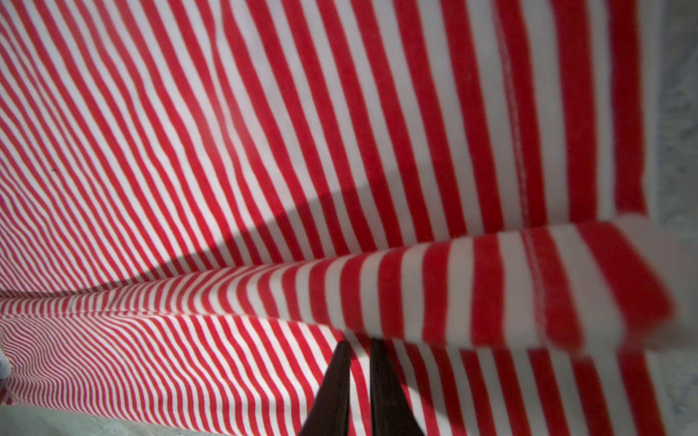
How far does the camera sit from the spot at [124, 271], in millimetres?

Roughly 130 mm

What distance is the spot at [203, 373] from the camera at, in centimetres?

Roughly 14.1 cm

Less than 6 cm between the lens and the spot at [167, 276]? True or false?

False

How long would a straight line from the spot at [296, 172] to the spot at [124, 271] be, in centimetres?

Roughly 11.8 cm

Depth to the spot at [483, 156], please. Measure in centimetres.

Roughly 6.9 cm

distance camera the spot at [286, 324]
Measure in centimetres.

Roughly 10.6 cm

